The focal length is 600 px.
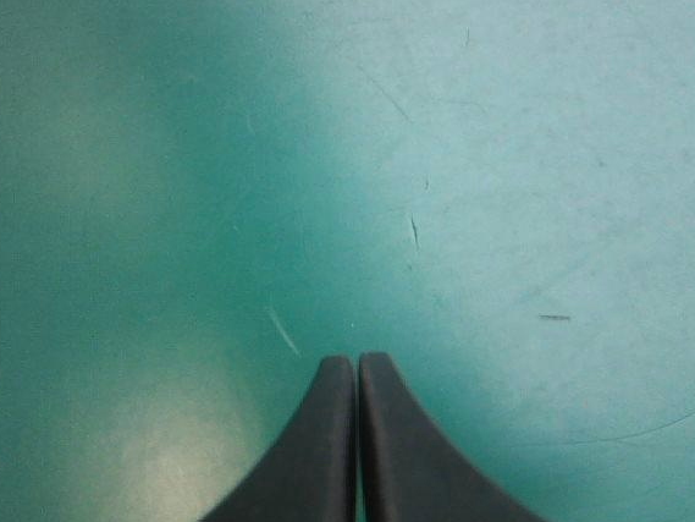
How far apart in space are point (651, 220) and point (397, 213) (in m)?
0.079

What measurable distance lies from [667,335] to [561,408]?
3.9 centimetres

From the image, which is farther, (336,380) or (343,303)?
(343,303)

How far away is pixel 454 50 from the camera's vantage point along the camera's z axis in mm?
204

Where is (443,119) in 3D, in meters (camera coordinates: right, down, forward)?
(0.032, -0.047, 0.200)

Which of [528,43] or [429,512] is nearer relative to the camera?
[429,512]

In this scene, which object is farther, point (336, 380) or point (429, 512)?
point (336, 380)

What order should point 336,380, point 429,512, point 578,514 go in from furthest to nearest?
point 578,514 > point 336,380 > point 429,512

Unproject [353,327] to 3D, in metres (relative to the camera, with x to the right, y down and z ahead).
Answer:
(0.002, 0.021, 0.194)

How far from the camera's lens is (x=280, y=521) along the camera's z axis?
6.7cm

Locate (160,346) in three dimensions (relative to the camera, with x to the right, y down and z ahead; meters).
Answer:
(-0.061, 0.028, 0.200)

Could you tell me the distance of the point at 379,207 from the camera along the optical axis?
198mm

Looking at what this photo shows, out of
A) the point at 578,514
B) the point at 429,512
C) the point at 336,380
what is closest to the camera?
the point at 429,512

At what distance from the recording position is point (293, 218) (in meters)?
0.201

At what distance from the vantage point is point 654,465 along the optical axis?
0.586 ft

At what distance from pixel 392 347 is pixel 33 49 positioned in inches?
6.60

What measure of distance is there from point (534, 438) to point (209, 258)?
11.7 cm

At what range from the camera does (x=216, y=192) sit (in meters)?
0.205

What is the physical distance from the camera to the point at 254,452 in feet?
0.628

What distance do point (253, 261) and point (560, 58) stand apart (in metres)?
0.122

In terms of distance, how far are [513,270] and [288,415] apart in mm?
84

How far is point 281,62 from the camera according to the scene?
0.209 meters

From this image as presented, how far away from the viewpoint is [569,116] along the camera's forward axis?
196 mm
